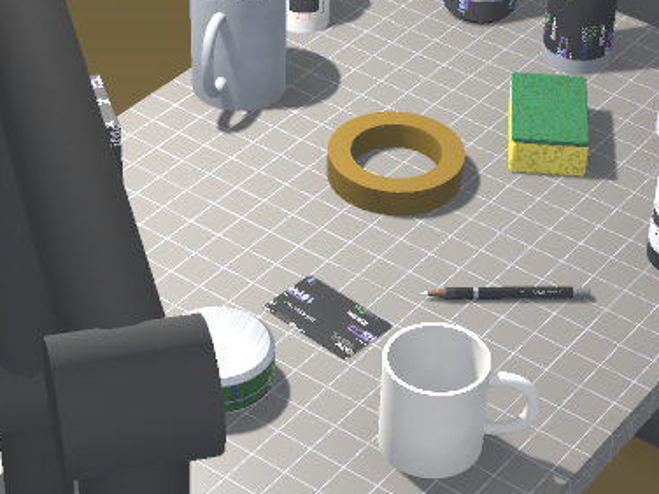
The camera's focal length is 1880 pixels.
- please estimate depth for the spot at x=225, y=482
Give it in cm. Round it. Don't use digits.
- One hundred twenty-nine centimetres.
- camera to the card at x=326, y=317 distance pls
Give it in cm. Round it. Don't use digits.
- One hundred forty-two centimetres.
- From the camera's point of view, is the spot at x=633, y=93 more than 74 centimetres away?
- Yep.
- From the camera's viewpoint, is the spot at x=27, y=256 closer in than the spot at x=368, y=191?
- Yep.
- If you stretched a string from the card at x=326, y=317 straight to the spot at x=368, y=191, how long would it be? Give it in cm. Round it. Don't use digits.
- Fourteen centimetres.
